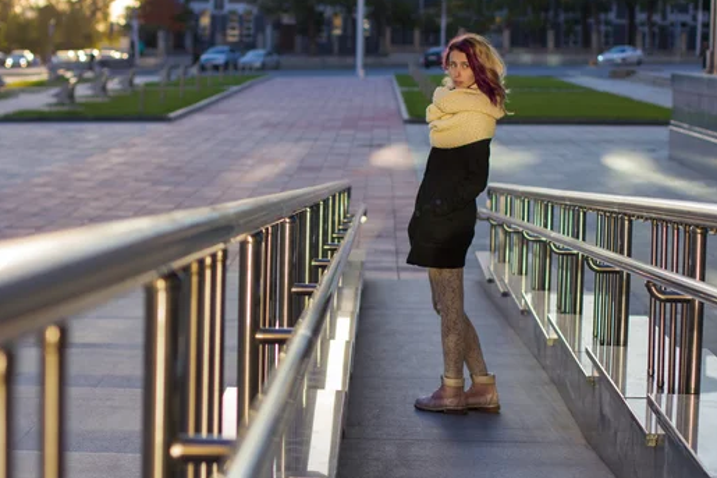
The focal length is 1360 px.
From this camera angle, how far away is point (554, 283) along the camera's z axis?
8.50 meters

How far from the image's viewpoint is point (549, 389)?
7.16 m

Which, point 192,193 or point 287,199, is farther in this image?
point 192,193

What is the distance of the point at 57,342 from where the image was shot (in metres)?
1.40

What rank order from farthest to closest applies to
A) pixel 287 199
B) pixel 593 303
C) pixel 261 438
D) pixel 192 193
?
1. pixel 192 193
2. pixel 593 303
3. pixel 287 199
4. pixel 261 438

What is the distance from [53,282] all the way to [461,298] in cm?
499

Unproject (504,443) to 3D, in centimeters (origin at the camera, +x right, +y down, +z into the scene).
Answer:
(63, 89, 591)

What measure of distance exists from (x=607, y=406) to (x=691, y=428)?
1.15 metres

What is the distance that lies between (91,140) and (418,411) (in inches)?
789

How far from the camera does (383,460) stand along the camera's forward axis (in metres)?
5.58

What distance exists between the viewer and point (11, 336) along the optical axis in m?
1.19

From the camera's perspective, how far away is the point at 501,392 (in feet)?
23.4

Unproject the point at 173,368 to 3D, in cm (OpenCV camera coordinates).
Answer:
(-28, 19, 203)

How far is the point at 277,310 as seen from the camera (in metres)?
4.19

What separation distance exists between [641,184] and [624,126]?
1114cm

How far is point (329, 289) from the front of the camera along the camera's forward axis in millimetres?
3779

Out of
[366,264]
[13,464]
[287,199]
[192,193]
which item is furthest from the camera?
[192,193]

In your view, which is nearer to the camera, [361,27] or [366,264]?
[366,264]

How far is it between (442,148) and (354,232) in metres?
1.93

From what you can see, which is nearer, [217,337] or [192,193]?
[217,337]

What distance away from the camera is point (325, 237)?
692cm

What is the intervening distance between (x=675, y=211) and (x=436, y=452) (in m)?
1.70

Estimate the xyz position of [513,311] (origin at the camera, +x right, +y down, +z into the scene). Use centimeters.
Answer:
(105, 49, 923)
